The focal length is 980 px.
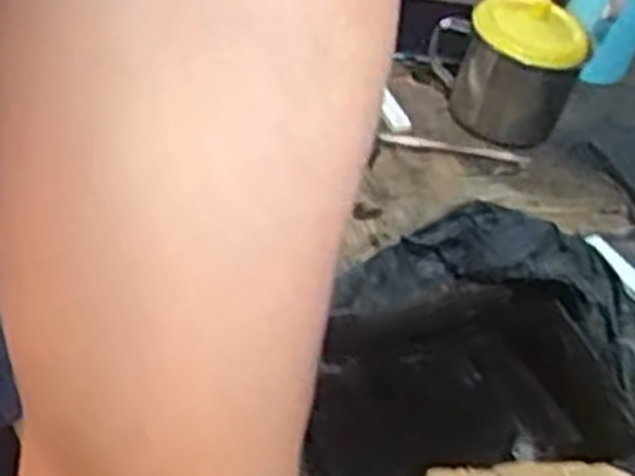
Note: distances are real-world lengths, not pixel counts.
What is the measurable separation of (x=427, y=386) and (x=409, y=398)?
1.2 centimetres

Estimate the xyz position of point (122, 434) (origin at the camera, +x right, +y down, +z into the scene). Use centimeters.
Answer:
(-4.0, 4.0, 19.7)

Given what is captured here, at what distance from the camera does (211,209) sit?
18.3 cm

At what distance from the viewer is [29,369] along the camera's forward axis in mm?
212

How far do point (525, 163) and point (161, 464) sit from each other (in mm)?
511

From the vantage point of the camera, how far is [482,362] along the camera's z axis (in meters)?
0.518

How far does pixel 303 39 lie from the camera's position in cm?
18.3

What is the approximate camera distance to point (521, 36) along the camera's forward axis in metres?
0.650

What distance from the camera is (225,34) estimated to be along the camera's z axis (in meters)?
0.176

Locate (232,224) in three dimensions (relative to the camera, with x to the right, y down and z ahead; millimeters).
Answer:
(-17, -3, 186)

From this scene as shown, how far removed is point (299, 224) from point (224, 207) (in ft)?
0.055

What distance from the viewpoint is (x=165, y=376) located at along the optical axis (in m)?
0.191

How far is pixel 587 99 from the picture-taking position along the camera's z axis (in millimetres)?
757

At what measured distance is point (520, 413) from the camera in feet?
1.649

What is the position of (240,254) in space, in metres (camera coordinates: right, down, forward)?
(-0.015, 0.003, 0.190)
